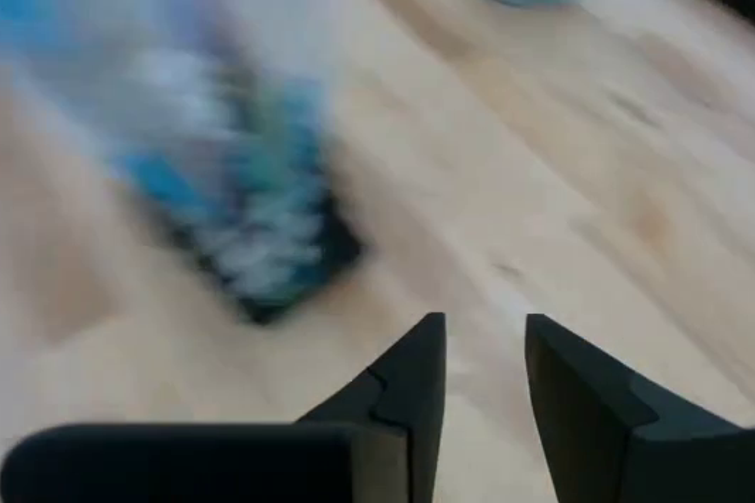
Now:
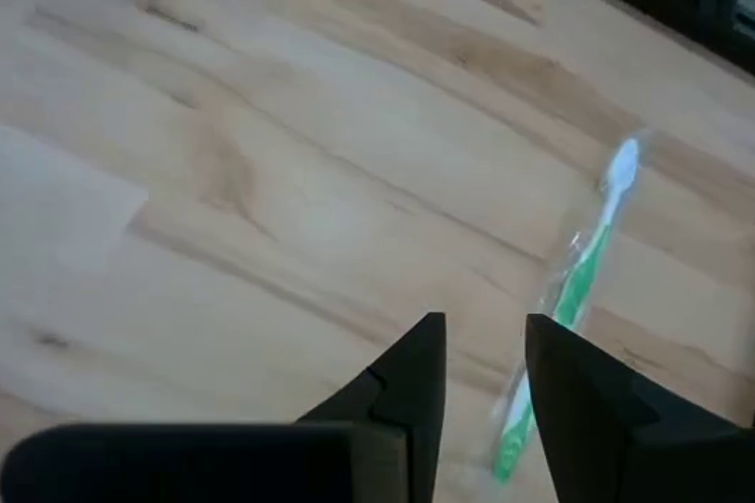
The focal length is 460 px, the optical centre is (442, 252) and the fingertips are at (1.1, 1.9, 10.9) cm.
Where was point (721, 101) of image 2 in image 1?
out of view
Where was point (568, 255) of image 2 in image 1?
out of view
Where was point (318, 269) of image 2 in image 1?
[703, 308]
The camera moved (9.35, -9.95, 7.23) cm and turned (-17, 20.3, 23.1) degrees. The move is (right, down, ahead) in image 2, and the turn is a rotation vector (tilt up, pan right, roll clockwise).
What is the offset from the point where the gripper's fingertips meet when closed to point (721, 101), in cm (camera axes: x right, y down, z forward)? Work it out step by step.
Match in image 1: out of view, so can't triangulate
Depth by eye ≈ 28.1 cm
Right of the camera ≈ 17.3 cm
Down from the camera ≈ -9.4 cm
Offset = (right, down, depth) - fingertips = (17.3, -9.4, 28.1) - (1.1, 1.9, 10.9) = (16.2, -11.3, 17.2) cm
Between the fingers? no
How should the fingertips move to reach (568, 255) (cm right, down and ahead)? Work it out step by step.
Match in image 1: out of view, so can't triangulate
Depth by eye ≈ 24.1 cm
Right of the camera = (x - centre x) × depth / focal length = (568 - 442) × 24.1 / 460 = 6.6 cm
Down from the camera = (y - centre y) × depth / focal length = (255 - 252) × 24.1 / 460 = 0.2 cm
Offset = (right, down, depth) - fingertips = (6.6, 0.2, 24.1) - (1.1, 1.9, 10.9) = (5.5, -1.7, 13.2) cm
Between the fingers? no
